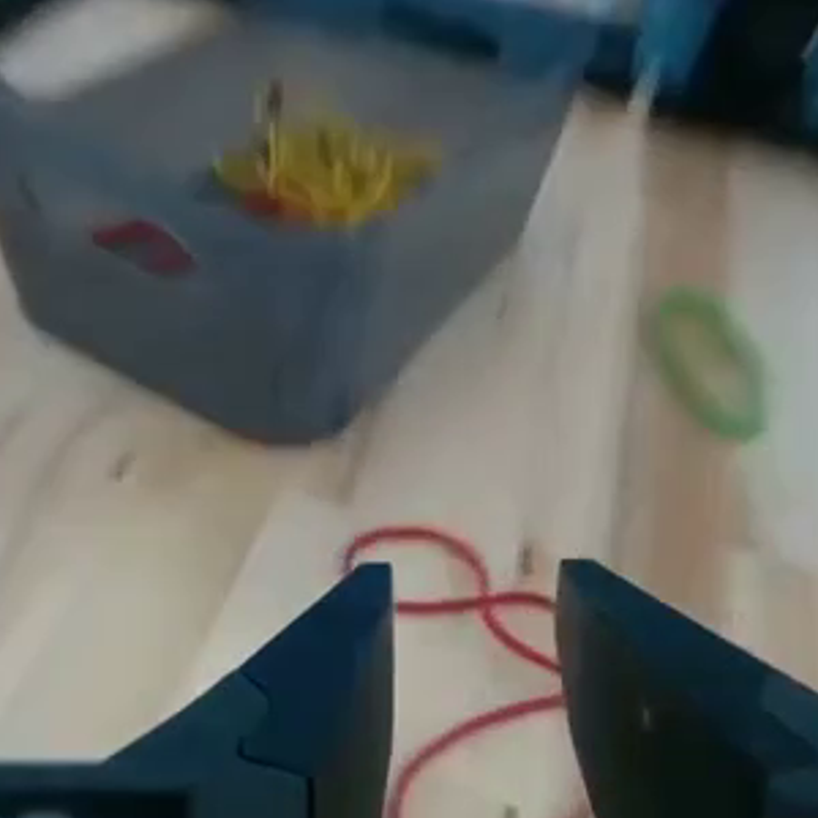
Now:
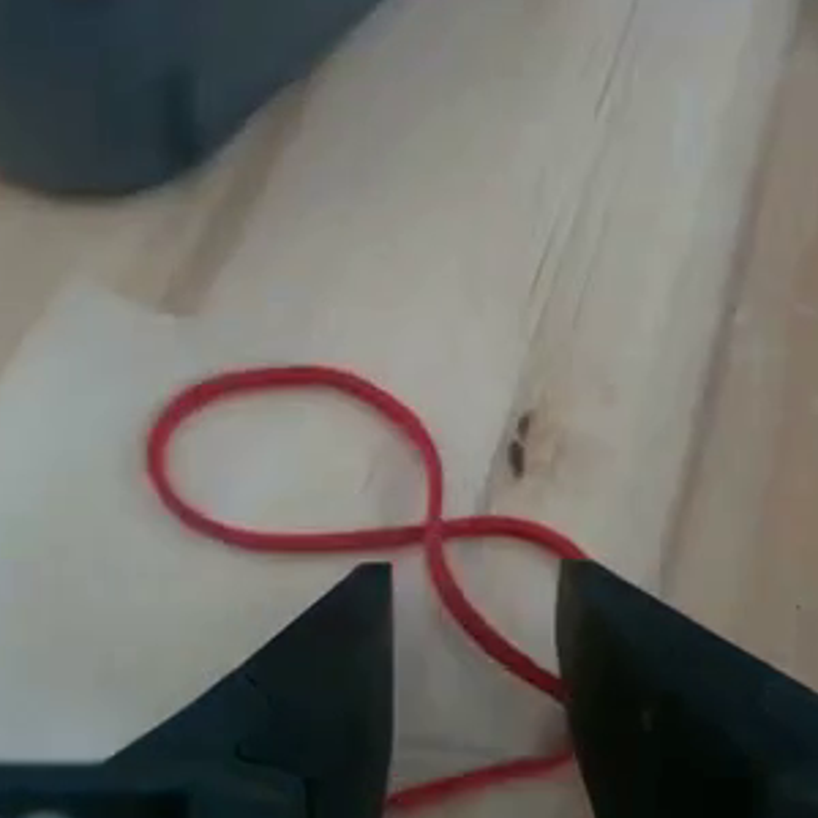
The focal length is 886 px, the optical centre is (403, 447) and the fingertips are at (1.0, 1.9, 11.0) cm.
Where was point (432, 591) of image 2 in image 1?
[487, 636]
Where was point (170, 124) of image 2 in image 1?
[336, 396]
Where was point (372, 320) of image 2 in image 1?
[440, 504]
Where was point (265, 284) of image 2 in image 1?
[384, 489]
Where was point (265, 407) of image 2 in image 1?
[391, 550]
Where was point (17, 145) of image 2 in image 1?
[254, 419]
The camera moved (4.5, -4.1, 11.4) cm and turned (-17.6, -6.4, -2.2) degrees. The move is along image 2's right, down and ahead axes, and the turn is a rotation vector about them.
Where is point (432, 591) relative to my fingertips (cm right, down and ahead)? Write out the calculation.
Same point in image 1: (487, 636)
Lens distortion: small
Without the rotation = (487, 636) rotated by (17.6, 6.4, 2.2) degrees = (585, 366)
Disparity in y = 366 − 591 = -225 px
Pixels from centre = 366 − 447 = -81 px
Depth = (focal length × move down − pixels from centre × move ahead) / disparity = (886 × (-4.1) − (-81) × 11.4) / (-225) = (-3632.6 − (-923.4)) / (-225) = -2709.2 / (-225) = 12.0 cm
Right of the camera = (x − centre x) × depth / focal length = (432 − 403) × 12.0 / 886 = 0.4 cm
Down from the camera = (y − centre y) × depth / focal length = (591 − 447) × 12.0 / 886 = 2.0 cm
Offset = (right, down, depth) − fingertips = (0.4, 2.0, 12.0) − (1.0, 1.9, 11.0) = (-0.6, 0.1, 1.0) cm
Between the fingers? maybe
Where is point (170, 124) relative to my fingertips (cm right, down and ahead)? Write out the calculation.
Same point in image 1: (336, 396)
Lens distortion: small
Without the rotation = (336, 396) rotated by (17.6, 6.4, 2.2) degrees = (442, 108)
Disparity in x = 442 − 170 = 272 px
Pixels from centre = 442 − 403 = 39 px
Depth = (focal length × move right − pixels from centre × move ahead) / disparity = (886 × 4.5 − 39 × 11.4) / 272 = (3987 − 444.6) / 272 = 3542.4 / 272 = 13.0 cm
Right of the camera = (x − centre x) × depth / focal length = (170 − 403) × 13.0 / 886 = -3.4 cm
Down from the camera = (y − centre y) × depth / focal length = (124 − 447) × 13.0 / 886 = -4.7 cm
Offset = (right, down, depth) − fingertips = (-3.4, -4.7, 13.0) − (1.0, 1.9, 11.0) = (-4.4, -6.6, 2.0) cm
Between the fingers? no
